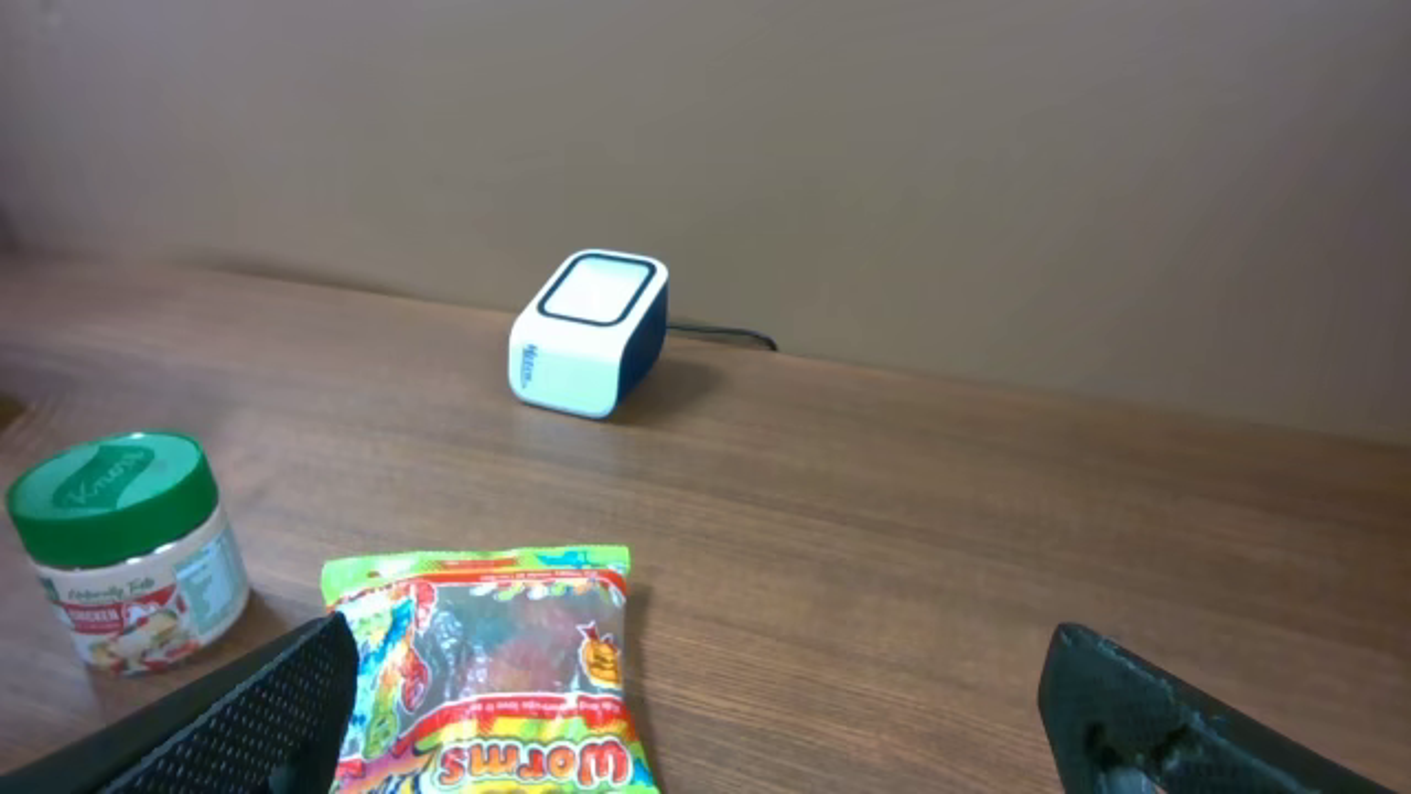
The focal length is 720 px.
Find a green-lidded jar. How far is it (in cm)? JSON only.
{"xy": [115, 506], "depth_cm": 27.0}
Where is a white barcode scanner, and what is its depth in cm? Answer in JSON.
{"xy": [589, 327], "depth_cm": 50.3}
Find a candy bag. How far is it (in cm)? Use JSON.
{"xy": [488, 629], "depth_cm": 28.6}
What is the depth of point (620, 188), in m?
0.61
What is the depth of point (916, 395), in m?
0.57
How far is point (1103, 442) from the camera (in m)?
0.51
